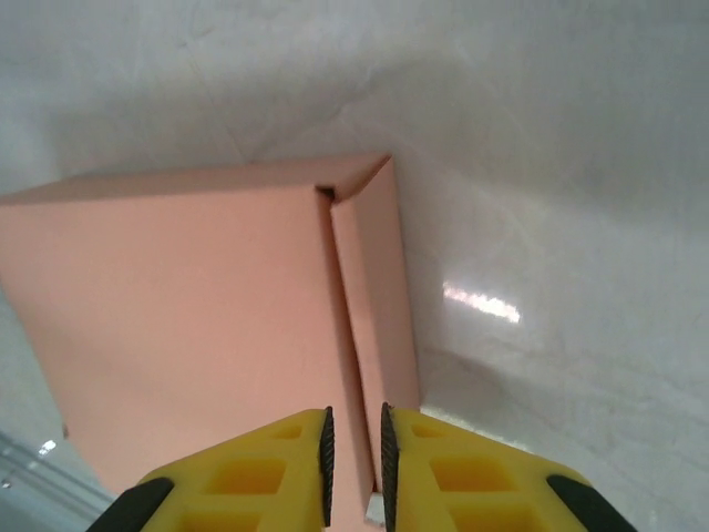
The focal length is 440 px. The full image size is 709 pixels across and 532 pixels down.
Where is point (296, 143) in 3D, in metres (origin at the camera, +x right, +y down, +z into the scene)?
(-0.017, -0.040, 0.140)

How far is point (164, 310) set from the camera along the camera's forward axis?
0.437ft

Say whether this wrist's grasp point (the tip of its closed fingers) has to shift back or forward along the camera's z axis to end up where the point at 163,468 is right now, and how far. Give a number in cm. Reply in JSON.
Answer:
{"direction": "back", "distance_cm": 2.6}

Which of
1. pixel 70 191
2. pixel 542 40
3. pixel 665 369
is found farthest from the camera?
pixel 70 191

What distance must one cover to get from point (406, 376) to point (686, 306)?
3.24 inches

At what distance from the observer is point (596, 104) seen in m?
0.105

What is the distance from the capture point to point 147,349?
14.4cm

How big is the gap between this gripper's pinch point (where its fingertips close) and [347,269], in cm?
3.6

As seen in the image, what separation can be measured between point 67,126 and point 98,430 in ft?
0.409

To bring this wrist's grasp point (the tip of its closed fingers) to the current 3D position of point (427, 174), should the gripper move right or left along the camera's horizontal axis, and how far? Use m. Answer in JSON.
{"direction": "right", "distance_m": 0.021}

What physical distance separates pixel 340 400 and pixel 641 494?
4.69 inches

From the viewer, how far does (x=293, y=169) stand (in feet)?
0.417

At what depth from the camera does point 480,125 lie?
117 millimetres

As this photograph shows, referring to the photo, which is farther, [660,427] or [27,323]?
[27,323]

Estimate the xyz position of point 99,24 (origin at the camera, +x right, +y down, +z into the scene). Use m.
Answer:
(-0.085, -0.082, 0.146)

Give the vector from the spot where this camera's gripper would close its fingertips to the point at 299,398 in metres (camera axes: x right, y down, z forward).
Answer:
(-0.016, 0.003, 0.032)

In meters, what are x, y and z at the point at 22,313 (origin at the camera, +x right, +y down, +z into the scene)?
(-0.127, 0.018, 0.167)

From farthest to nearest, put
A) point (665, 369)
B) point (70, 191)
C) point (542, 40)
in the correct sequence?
1. point (70, 191)
2. point (665, 369)
3. point (542, 40)

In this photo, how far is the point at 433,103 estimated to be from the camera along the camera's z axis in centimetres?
11.9

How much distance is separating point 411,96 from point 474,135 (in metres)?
0.020

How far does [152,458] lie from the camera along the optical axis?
17.1 centimetres

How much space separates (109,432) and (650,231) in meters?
0.203

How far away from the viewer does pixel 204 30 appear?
0.438 ft

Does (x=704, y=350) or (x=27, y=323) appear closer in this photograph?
(x=704, y=350)

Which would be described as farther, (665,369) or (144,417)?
(144,417)

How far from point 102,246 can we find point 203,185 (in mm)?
40

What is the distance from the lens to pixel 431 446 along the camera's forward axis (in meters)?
0.071
